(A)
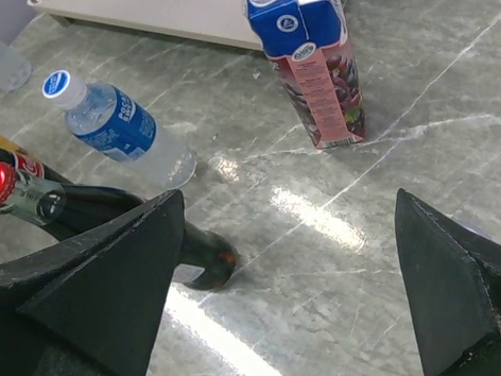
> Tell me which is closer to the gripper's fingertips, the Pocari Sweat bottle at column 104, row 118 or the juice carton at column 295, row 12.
The juice carton.
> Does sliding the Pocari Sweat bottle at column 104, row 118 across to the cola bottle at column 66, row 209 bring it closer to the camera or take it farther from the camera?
Closer.
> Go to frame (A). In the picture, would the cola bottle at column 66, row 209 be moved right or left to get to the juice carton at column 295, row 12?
Right.
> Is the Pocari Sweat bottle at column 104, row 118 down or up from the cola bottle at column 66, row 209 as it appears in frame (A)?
Up.
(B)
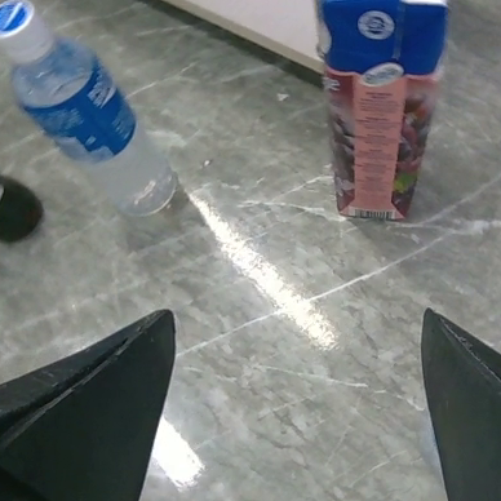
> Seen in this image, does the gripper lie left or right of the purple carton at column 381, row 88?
Left.
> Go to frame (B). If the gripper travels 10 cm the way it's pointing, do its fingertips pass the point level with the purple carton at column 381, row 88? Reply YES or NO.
NO.
